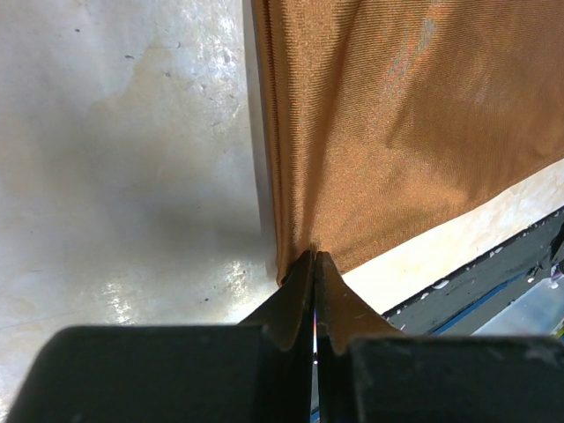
What's the depth of the point at (391, 391) in this frame (mm)? No need to be exact. Leave out the unit.
=> 29
What's the depth of the shiny orange-brown satin napkin @ (429, 115) in this frame (mm)? No need to be exact. Leave out the unit.
=> 143
What's the depth of the point at (89, 250) in this frame (mm)? No need to be exact. Leave out the unit.
=> 101
What's the depth of the point at (484, 128) in this frame (mm)? No need to be exact. Leave out the unit.
=> 169
What's the depth of the point at (92, 42) in this frame (mm)? No need to be exact. Leave out the unit.
=> 77
What's the depth of the point at (36, 154) in this frame (mm)? No need to be exact. Leave out the unit.
=> 83
How much distance separates the camera from the point at (22, 322) (mm)? No need to be exact. Leave out the unit.
=> 103
